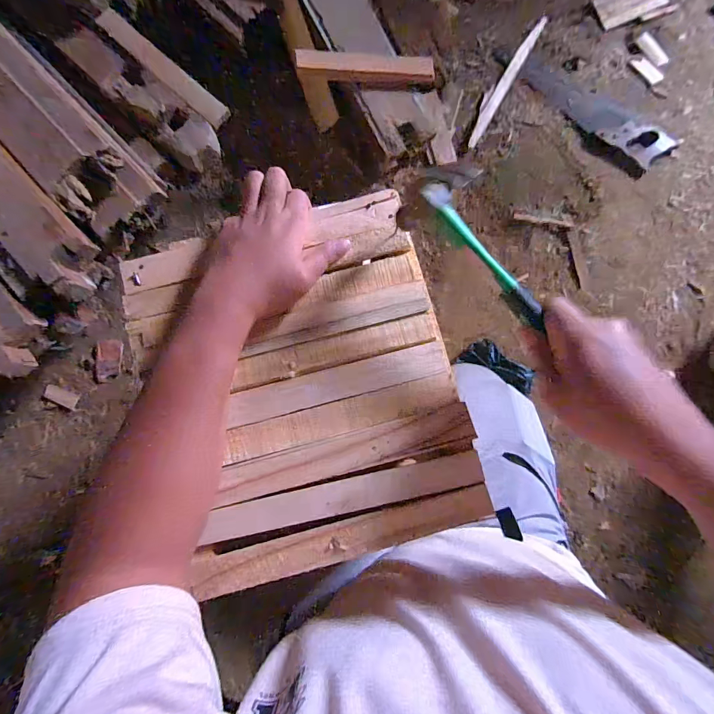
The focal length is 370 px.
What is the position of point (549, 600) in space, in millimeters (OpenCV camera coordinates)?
(159, 201, 308)

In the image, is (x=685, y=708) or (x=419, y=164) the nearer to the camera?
(x=685, y=708)

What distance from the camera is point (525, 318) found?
32.2 centimetres

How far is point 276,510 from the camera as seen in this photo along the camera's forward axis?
0.370 meters

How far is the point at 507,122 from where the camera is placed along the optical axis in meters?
0.937

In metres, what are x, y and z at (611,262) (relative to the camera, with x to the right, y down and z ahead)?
(0.599, -0.223, 0.879)

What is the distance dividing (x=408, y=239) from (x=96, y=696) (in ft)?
1.377

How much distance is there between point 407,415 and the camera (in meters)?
0.366

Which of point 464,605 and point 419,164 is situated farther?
point 419,164

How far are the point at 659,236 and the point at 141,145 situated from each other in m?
1.132

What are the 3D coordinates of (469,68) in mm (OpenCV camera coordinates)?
(285, -732, 945)

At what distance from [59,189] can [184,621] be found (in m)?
0.648

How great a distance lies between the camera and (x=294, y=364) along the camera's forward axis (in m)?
0.373

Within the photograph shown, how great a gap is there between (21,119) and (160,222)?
8.71 inches

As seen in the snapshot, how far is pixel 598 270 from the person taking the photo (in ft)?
2.893

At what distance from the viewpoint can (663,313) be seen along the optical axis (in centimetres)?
85.9

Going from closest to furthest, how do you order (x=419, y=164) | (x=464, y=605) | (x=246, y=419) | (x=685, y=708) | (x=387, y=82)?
(x=685, y=708) < (x=464, y=605) < (x=246, y=419) < (x=387, y=82) < (x=419, y=164)

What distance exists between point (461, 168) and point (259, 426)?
0.851 m

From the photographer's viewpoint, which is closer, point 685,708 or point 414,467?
point 685,708

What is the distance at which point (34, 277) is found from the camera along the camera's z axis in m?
0.547

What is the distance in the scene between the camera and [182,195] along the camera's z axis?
794 millimetres

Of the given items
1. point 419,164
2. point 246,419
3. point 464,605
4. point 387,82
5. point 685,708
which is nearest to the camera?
point 685,708

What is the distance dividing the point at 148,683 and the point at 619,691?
285mm
